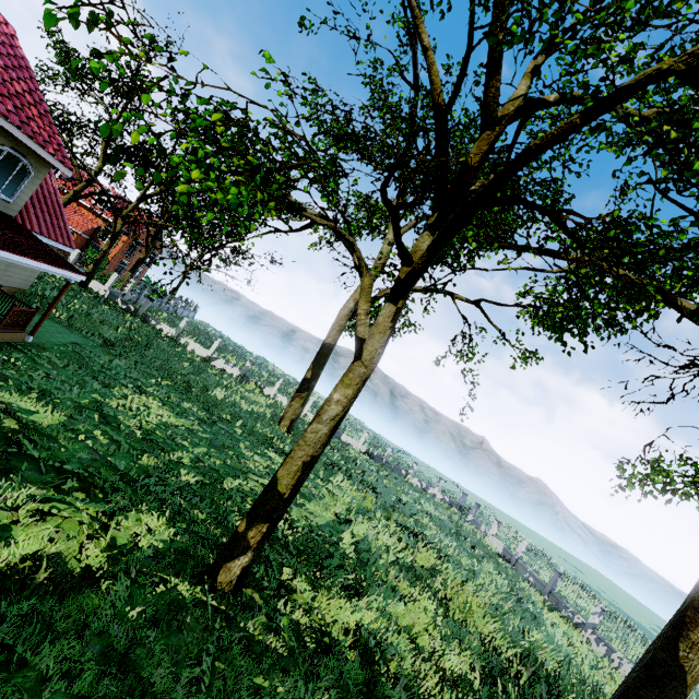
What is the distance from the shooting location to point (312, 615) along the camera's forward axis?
28.1ft

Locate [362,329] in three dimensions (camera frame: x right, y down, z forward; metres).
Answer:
(0.33, -0.53, 9.17)

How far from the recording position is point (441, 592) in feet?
46.1

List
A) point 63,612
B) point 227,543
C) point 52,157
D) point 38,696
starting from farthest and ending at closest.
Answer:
point 52,157 > point 227,543 > point 63,612 > point 38,696

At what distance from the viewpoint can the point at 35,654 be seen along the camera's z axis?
4637 mm

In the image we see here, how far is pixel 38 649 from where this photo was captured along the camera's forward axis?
15.4 feet

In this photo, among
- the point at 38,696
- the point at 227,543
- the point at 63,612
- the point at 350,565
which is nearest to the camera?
the point at 38,696

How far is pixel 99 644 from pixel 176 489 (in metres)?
5.02

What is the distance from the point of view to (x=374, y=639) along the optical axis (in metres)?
8.80

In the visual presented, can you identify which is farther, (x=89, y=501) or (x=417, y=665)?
(x=417, y=665)

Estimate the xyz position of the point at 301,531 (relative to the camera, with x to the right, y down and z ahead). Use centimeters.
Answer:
(-165, 633, 1216)

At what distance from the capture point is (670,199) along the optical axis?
8281 millimetres

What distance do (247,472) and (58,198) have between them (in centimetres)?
1691

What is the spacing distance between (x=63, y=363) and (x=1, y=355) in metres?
2.43

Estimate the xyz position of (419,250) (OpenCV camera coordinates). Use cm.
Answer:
(191, -268, 948)

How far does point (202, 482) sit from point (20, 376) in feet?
20.9

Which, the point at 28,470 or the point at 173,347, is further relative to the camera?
the point at 173,347

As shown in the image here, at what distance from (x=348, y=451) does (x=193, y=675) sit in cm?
2427

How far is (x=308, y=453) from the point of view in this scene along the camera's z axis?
327 inches

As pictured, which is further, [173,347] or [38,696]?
[173,347]

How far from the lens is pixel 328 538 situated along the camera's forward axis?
12.8m

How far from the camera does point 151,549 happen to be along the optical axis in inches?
288

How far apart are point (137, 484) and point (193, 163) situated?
315 inches
